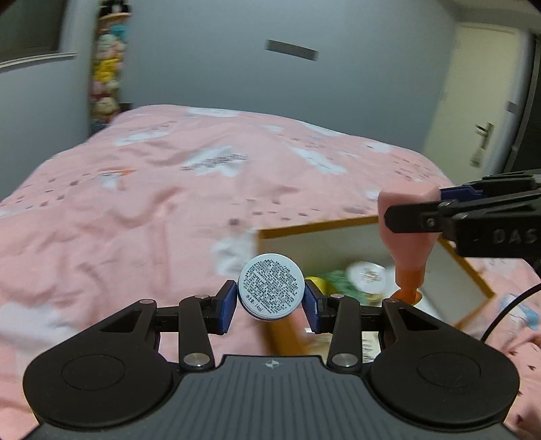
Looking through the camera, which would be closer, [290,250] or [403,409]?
[403,409]

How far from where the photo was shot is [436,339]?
0.198 feet

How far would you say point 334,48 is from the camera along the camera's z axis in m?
1.675

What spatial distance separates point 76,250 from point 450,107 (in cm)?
283.9

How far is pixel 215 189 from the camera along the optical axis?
1.818ft

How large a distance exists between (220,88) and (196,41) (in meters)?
0.460

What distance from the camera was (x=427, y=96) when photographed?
1939mm

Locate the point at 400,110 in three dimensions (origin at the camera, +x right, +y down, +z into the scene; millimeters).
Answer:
(1241, -1112, 2028)

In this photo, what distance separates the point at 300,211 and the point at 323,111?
6.035 feet

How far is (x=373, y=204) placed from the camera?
26.80 inches

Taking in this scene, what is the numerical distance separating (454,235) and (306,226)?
25.4 centimetres

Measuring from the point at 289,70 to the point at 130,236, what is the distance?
195.1cm

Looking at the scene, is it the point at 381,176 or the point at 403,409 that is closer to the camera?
the point at 403,409

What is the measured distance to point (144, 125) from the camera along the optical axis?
803 mm

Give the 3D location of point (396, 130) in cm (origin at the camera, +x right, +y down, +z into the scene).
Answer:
(121.8, -93.7, 214.8)

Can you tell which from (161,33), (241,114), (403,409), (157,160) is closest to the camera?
(403,409)

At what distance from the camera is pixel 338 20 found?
4.978 feet

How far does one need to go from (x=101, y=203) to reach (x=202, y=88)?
179.2 cm

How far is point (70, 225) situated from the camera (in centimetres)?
27.0

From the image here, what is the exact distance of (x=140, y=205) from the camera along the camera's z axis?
0.388 m

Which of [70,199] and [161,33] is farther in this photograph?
[161,33]

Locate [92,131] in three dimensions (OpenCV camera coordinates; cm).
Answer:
(-148.2, -78.5, 159.0)

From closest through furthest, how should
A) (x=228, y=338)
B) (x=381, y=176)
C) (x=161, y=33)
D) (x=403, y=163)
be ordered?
(x=228, y=338) < (x=381, y=176) < (x=403, y=163) < (x=161, y=33)
